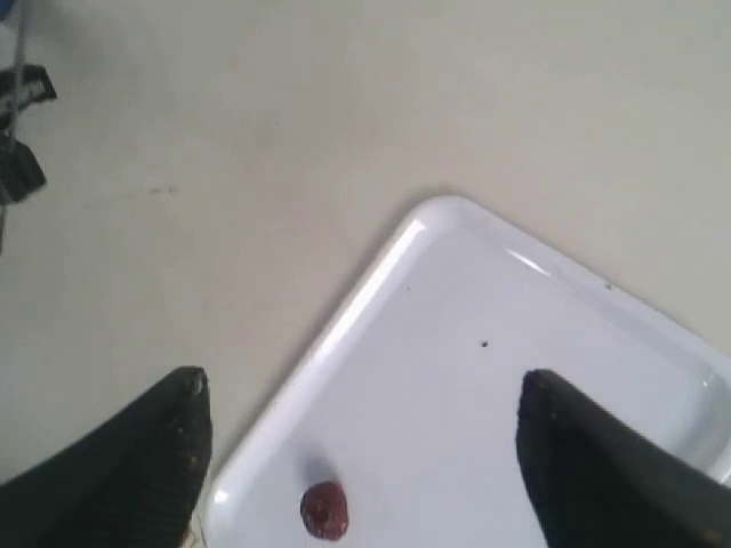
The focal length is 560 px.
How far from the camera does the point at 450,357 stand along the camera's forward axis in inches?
11.78

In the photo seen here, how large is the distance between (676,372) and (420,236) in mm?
150

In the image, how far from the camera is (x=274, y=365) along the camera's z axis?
372 mm

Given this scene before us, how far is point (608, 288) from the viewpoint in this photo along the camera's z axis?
26.1cm

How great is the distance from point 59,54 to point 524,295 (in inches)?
30.38

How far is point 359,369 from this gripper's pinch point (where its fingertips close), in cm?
21.3

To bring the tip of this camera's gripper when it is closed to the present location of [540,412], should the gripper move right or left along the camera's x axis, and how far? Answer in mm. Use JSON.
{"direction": "right", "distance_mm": 34}

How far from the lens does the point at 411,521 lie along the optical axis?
28.4cm

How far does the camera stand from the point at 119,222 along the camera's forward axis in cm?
54.9

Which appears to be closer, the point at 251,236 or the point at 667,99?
the point at 667,99

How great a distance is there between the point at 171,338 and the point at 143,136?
0.785 ft

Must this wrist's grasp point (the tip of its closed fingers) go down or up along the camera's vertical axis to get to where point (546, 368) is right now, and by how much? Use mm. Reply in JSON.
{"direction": "down", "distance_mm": 23}

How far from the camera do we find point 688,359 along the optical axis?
0.772ft

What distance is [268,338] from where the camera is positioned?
0.384 meters

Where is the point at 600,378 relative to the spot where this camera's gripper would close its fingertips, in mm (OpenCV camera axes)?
(106, 25, 134)

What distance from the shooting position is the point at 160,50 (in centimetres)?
61.5

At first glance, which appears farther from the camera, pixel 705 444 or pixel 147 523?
pixel 705 444

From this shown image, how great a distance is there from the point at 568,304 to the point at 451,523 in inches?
4.69

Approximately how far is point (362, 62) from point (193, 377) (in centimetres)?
35.4

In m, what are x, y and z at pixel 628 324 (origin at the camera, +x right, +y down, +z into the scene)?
(0.119, 0.033, 0.254)

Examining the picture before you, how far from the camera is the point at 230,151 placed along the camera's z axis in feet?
1.576

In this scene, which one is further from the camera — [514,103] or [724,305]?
[514,103]

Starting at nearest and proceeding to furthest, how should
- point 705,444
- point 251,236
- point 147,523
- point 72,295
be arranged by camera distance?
point 147,523, point 705,444, point 251,236, point 72,295

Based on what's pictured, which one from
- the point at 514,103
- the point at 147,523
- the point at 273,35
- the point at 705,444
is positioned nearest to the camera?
the point at 147,523

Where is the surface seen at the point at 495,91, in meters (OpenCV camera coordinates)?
(0.080, -0.097, 0.344)

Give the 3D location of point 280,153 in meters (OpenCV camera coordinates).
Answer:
(-0.065, -0.077, 0.441)

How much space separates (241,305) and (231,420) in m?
0.081
